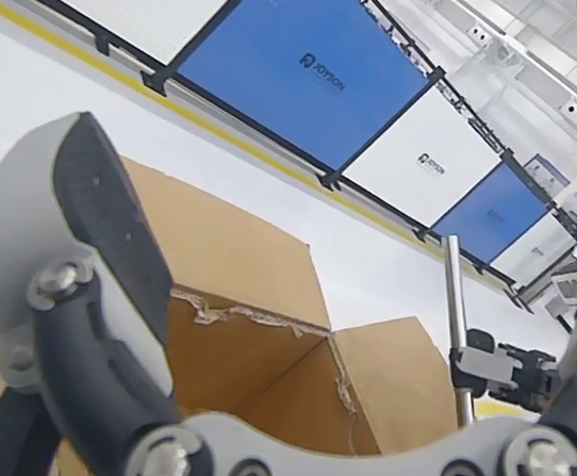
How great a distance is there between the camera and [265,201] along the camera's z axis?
9.225 ft

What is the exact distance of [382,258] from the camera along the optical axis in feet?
11.954

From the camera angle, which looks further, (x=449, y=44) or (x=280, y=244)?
(x=449, y=44)

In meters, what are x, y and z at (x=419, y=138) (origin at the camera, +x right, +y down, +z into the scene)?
(0.990, -0.731, 3.716)

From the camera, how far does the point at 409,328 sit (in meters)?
0.709

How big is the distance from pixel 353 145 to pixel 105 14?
185.3cm

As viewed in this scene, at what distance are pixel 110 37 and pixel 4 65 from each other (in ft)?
2.093

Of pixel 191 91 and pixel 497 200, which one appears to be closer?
pixel 191 91

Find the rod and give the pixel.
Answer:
[457,331]

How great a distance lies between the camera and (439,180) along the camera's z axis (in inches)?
165.05

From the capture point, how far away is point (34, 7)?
2.250 metres

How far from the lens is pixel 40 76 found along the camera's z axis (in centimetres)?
201.0

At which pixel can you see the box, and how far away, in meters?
[261, 310], 0.544 meters

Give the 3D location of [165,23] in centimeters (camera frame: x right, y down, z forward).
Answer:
(-61.7, -104.4, 243.4)

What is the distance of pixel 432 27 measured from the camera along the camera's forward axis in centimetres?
786.6

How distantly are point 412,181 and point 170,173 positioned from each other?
2343 millimetres

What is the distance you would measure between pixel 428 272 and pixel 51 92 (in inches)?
126.05

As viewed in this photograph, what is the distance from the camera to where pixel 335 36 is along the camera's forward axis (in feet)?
9.158

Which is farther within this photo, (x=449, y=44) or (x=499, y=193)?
(x=449, y=44)
